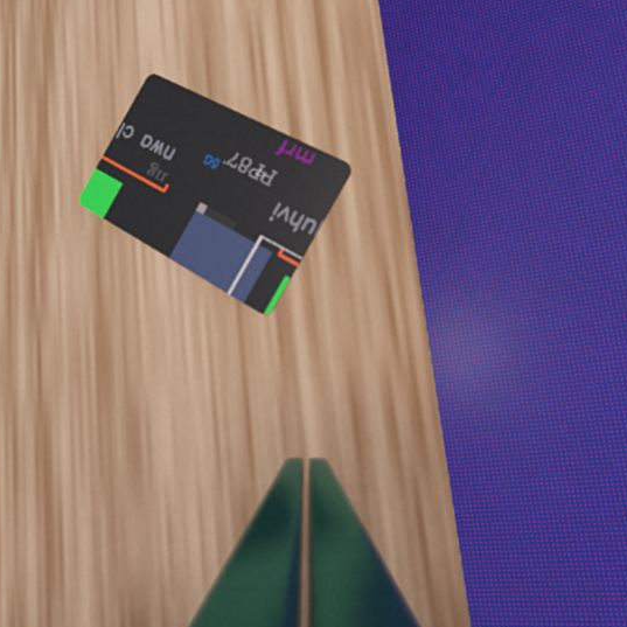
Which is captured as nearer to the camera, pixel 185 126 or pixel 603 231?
pixel 185 126

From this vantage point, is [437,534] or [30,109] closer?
[437,534]

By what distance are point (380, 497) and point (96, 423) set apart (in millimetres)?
96

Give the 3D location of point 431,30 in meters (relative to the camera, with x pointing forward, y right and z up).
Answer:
(1.054, 0.261, 0.625)

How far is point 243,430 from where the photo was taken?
14.5 cm

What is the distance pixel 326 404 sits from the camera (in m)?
0.139

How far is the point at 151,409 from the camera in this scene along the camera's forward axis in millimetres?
154

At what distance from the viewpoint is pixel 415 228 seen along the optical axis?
1.005 metres

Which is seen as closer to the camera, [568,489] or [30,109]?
[30,109]

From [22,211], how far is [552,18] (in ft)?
3.822

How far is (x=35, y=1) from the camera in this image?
19.1cm

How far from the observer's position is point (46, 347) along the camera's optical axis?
0.167m

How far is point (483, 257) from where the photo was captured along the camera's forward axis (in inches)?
37.83

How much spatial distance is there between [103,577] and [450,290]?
89.9cm

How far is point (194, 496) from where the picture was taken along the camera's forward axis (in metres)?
0.146

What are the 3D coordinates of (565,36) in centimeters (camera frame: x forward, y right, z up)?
(97.8, 51.8, 56.8)

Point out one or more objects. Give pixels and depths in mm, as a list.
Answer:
- card (215,190): 157 mm

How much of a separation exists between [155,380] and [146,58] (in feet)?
0.380
